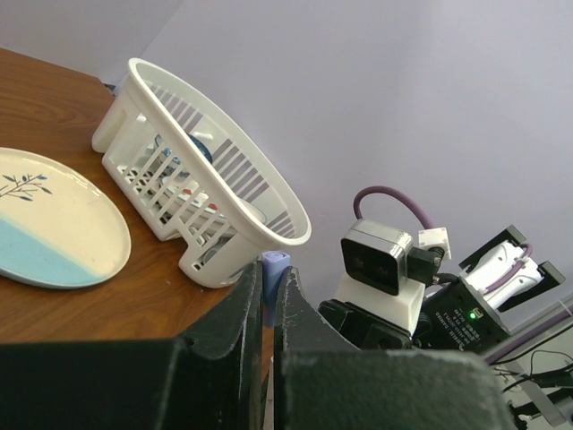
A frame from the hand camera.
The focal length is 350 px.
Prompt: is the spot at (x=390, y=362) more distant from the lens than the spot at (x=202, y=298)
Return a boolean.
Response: false

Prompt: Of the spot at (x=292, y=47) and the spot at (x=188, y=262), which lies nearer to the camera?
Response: spot at (x=188, y=262)

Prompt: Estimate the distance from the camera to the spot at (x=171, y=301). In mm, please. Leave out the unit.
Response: 489

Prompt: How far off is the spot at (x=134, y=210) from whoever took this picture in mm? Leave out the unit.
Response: 558

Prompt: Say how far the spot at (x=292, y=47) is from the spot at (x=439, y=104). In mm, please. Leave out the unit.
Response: 331

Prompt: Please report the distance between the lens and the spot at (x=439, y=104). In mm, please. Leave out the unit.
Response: 696

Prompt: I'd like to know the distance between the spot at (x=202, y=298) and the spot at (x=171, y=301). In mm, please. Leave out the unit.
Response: 66

